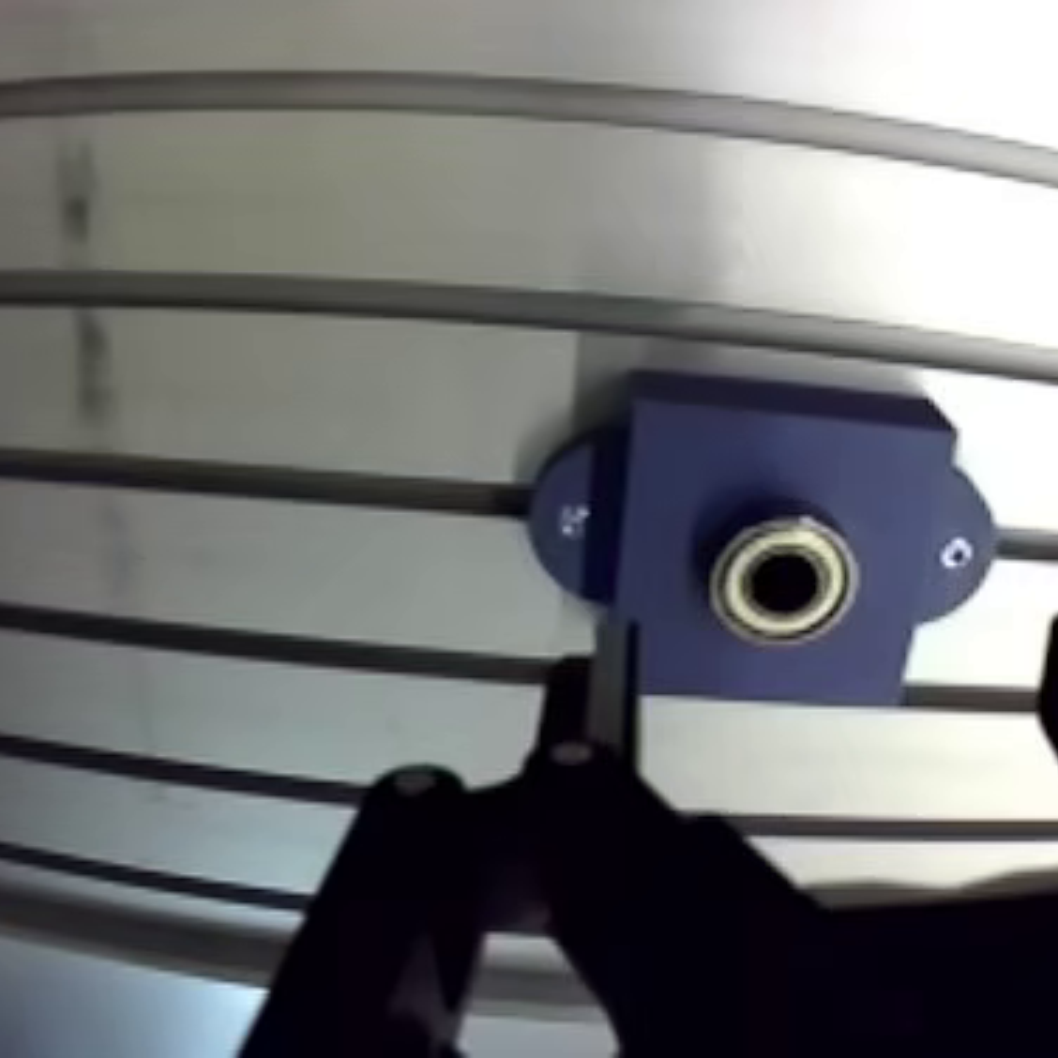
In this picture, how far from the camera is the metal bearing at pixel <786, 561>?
That's 25.4 cm.
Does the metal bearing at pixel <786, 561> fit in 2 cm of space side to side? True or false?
false
